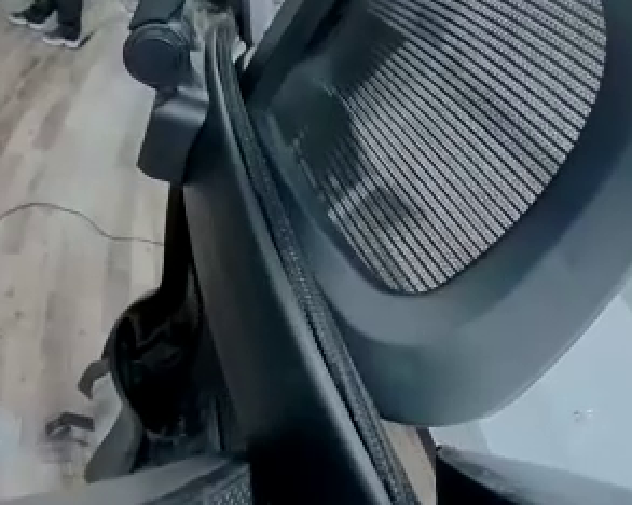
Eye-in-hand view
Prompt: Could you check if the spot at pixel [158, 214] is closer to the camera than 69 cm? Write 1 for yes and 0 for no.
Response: 0

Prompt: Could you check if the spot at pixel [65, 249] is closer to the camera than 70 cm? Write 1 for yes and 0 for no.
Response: 0

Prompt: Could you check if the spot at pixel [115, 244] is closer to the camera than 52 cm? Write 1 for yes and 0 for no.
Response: 0

